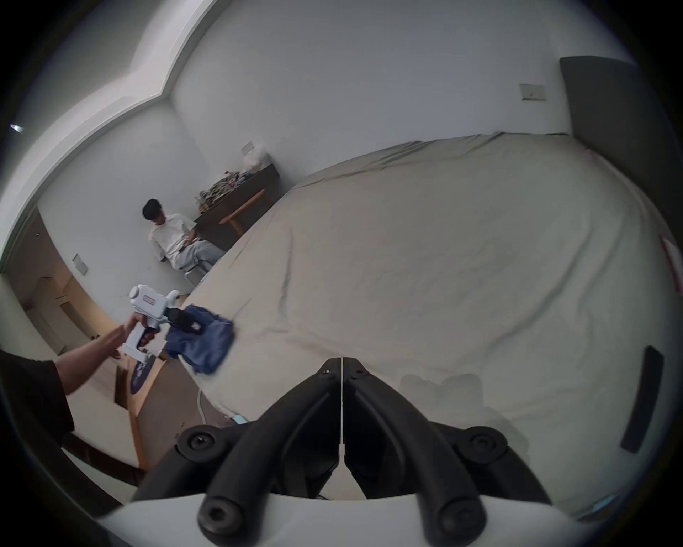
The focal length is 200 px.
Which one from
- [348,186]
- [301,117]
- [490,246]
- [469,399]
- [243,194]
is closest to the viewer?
[469,399]

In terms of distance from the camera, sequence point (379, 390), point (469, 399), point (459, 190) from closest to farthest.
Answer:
point (379, 390) < point (469, 399) < point (459, 190)

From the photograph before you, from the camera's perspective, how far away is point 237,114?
125.9cm

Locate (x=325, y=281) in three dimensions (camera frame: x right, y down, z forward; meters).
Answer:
(-0.037, 0.016, 0.458)

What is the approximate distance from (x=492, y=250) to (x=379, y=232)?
0.918 ft

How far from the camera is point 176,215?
5.040 feet

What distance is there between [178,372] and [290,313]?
1.811 m

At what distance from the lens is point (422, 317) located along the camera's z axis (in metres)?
0.294

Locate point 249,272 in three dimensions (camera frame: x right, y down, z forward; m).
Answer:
(-0.333, -0.006, 0.684)

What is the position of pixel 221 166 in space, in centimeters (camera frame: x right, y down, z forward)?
(-135.9, -121.8, 180.9)

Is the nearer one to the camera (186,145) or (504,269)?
(504,269)

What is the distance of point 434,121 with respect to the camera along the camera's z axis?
890 millimetres

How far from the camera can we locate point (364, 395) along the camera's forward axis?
0.073 m

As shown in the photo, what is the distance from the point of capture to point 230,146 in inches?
61.47

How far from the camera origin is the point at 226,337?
440 millimetres

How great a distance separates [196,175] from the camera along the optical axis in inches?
69.80

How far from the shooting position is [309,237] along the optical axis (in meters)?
0.660

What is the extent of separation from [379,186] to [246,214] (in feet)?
3.602

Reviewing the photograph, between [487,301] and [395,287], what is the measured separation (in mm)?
164

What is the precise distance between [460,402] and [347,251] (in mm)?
404

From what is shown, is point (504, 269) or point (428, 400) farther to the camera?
point (504, 269)

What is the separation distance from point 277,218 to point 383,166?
23.80 inches

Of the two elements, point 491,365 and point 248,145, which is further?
point 248,145
